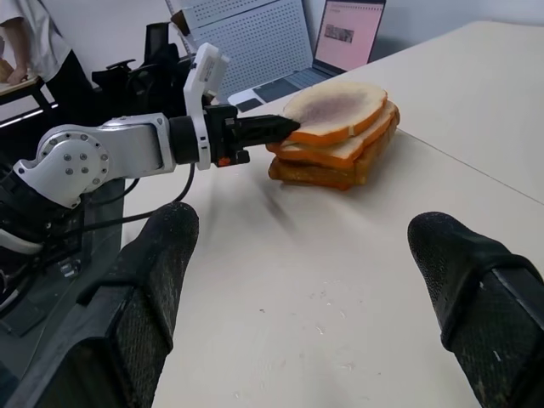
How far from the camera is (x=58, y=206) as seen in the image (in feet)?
0.971

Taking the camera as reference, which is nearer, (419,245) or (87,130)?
(419,245)

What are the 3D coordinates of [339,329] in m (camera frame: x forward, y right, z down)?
(0.247, 0.052, 0.091)

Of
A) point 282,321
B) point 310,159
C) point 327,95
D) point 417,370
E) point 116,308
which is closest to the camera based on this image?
point 116,308

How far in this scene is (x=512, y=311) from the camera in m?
0.060

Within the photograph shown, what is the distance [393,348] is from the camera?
224 mm

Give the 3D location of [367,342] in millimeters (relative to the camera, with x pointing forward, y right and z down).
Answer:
(233, 69, 95)

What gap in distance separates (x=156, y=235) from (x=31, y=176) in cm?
26.6

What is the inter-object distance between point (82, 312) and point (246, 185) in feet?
1.247

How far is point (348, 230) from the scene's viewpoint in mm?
326

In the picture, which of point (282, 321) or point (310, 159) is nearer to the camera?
point (282, 321)

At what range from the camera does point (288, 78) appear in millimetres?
1159

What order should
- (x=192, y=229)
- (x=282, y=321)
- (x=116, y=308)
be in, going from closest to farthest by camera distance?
1. (x=116, y=308)
2. (x=192, y=229)
3. (x=282, y=321)

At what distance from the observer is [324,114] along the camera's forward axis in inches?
15.80

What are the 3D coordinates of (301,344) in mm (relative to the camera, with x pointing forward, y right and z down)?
(246, 24, 102)

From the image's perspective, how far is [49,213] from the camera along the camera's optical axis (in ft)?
0.967

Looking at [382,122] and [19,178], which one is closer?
[19,178]

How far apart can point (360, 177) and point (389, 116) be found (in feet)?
0.283

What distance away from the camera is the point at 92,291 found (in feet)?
0.212

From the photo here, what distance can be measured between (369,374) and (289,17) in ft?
4.801

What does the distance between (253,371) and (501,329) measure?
0.207m

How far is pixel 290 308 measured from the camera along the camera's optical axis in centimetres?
27.4

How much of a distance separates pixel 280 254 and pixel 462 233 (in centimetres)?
24.9
